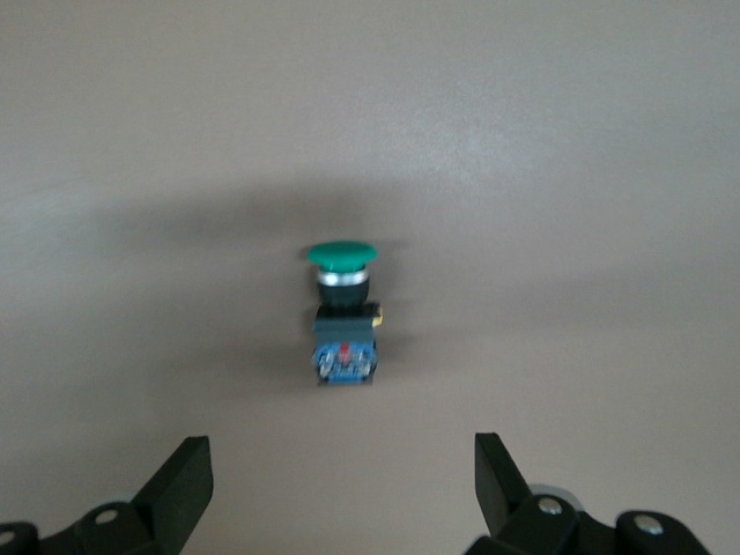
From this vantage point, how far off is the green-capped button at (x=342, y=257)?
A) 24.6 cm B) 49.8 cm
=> A
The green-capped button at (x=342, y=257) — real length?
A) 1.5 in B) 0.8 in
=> A
